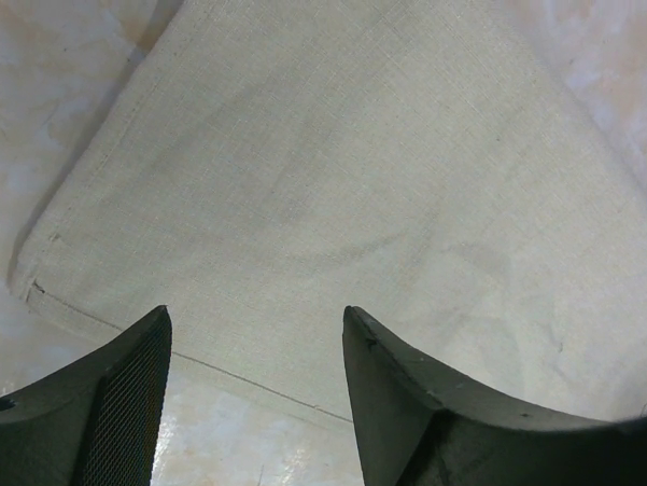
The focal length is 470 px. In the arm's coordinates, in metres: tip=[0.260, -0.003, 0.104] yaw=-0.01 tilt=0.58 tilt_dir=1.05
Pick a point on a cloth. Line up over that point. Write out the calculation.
Cloth: at (346, 156)
Where the gripper would land: (201, 234)
Error right in the picture ≈ 0.074 m
Error up in the picture ≈ 0.035 m
Picture right, in the arm's axes = (cos(yaw), sin(yaw)) = (cos(-0.01), sin(-0.01)) = (1.000, -0.010)
Picture up, in the arm's axes = (-sin(yaw), cos(yaw)) = (0.010, 1.000)
Move = error right × picture right + error up × picture up = 0.074 × (1.000, -0.010) + 0.035 × (0.010, 1.000) = (0.074, 0.034) m
Goal = tip + move = (0.260, -0.003) + (0.074, 0.034) = (0.334, 0.031) m
Length of the move = √(0.074² + 0.034²) = 0.081 m
Already lined up (within 0.02 m)? 0.081 ≥ 0.02, so no
